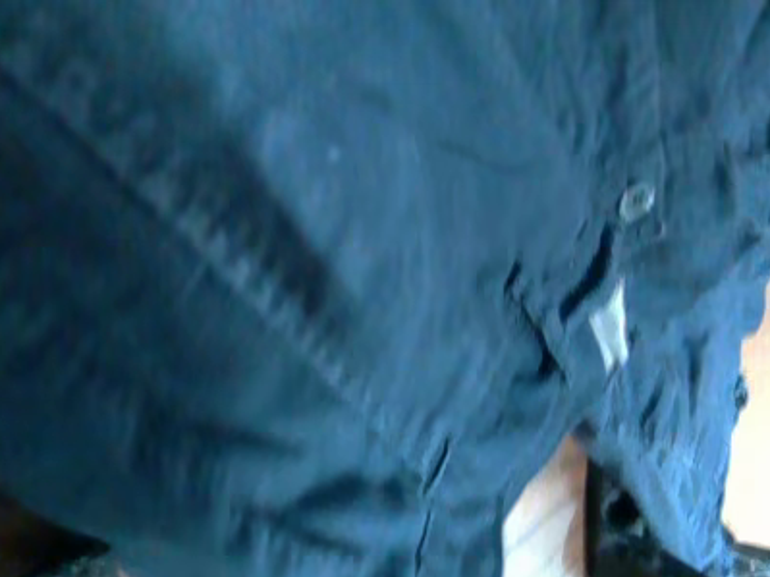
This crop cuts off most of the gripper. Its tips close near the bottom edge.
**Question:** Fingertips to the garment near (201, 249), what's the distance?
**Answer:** 5.6 cm.

